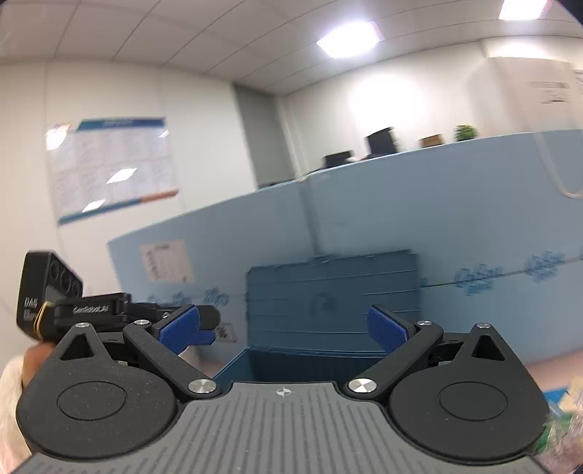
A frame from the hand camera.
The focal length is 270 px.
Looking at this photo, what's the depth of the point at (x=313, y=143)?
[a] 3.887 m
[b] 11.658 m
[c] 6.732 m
[a]
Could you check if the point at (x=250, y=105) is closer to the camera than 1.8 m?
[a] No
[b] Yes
[a]
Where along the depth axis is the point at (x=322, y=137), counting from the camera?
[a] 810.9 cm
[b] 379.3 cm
[b]
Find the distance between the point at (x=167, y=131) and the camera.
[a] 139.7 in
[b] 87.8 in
[b]
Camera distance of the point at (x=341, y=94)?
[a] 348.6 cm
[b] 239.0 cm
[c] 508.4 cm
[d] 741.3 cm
[a]
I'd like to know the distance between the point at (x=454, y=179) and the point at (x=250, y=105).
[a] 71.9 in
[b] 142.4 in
[b]
